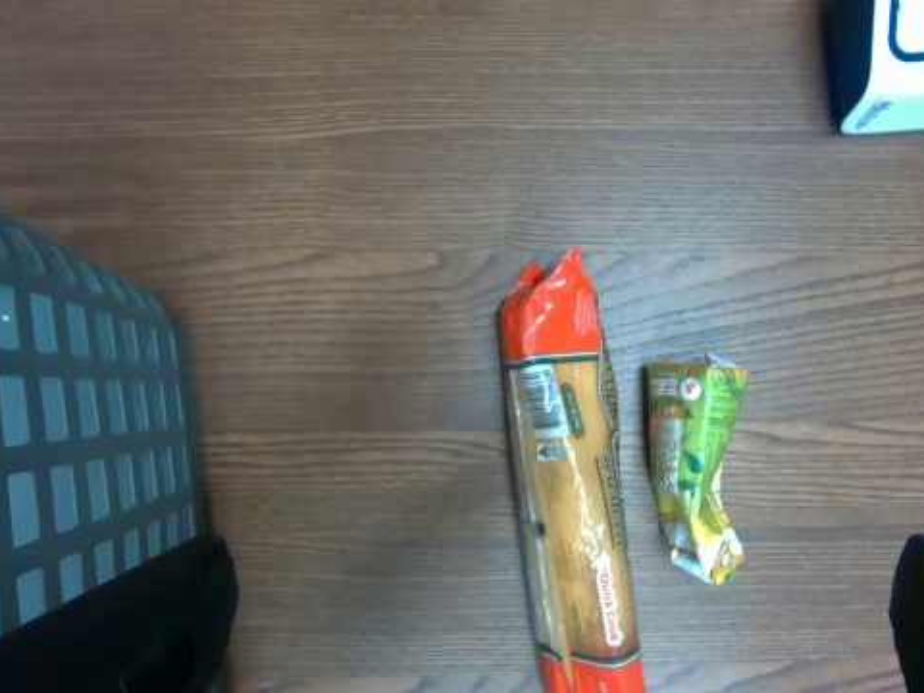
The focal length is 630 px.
<question>Is the small green packet seen at (693,387) still farther away than 190 mm along the line the tool tip is pointing?</question>
<answer>yes</answer>
<question>How much should the hand move in the plane perpendicular to the gripper's axis to point right at the white barcode scanner seen at (917,49)? Tell me briefly.</question>
<answer>230 mm right and 70 mm up, then it's aligned.</answer>
<question>Give the horizontal offset in the image from the fingertips to the small green packet seen at (693,387). Tell me briefly.</question>
<answer>I'd say 83 mm right.</answer>
<question>how far is the white barcode scanner seen at (917,49) in front of gripper along the direction its pointing
Tell me briefly.</question>
<answer>369 mm in the pointing direction.</answer>
